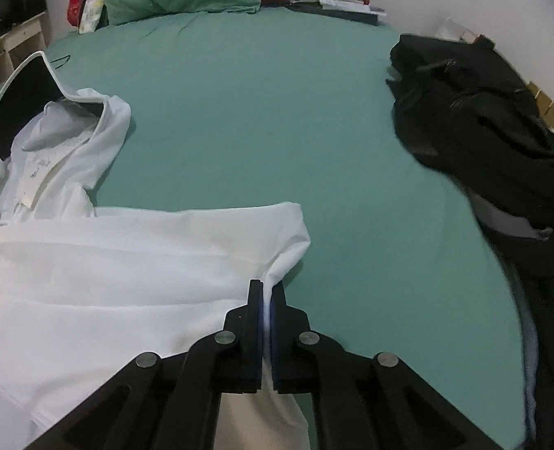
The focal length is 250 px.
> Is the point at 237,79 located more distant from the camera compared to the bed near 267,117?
yep
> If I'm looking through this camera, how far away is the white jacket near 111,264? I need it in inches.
I'd say 4.9 inches.
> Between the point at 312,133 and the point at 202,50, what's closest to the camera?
It's the point at 312,133.
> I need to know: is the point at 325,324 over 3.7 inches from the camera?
yep
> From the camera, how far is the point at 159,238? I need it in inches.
5.6 inches or so.
